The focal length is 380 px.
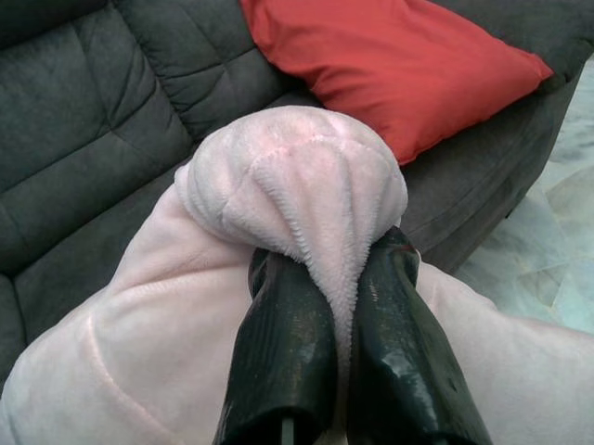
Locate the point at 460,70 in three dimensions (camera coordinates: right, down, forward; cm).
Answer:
(26.7, -24.5, 62.0)

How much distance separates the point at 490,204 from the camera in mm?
724

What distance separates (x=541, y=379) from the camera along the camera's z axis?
0.136 metres

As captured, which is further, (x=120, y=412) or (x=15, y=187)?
(x=15, y=187)

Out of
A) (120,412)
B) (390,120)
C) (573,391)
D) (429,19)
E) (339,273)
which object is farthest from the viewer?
(429,19)

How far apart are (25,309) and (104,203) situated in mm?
227

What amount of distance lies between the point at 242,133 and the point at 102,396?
3.55 inches

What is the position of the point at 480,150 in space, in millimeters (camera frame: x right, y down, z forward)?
(329, -125, 683)

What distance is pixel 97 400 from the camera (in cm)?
11.2

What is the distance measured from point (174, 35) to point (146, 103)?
155 mm

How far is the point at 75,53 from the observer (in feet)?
2.285

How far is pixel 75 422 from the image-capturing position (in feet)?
0.374

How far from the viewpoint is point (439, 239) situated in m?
0.633

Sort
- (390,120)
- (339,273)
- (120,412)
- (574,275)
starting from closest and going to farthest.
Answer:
1. (339,273)
2. (120,412)
3. (390,120)
4. (574,275)

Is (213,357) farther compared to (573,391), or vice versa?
(573,391)

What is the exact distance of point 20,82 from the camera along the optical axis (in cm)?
65.0

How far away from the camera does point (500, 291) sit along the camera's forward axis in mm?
935

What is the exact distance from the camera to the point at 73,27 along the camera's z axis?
2.291ft

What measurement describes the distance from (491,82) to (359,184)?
0.675 meters

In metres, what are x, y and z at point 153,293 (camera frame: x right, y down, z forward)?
(-0.045, 0.023, 0.117)

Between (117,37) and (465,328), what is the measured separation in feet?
2.746

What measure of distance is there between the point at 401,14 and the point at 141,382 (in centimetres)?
84.7

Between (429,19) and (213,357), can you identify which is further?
(429,19)
